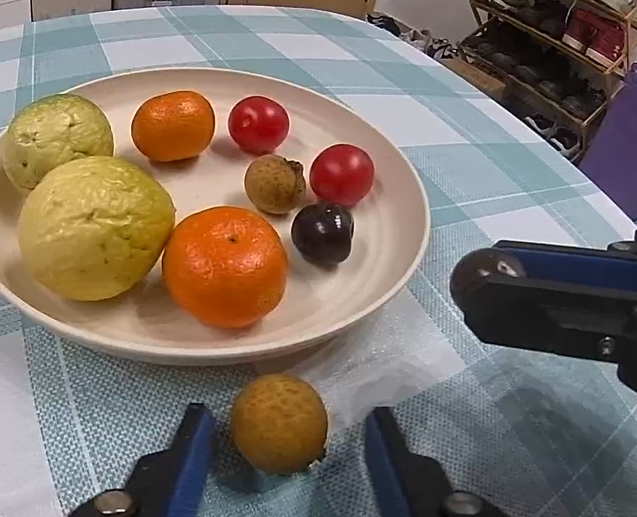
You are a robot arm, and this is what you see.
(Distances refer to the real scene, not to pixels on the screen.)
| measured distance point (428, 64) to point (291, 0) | 213.0 centimetres |
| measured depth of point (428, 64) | 49.9 centimetres |
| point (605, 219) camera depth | 34.0 centimetres |
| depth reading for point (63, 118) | 16.7 centimetres |
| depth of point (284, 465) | 12.1 centimetres |
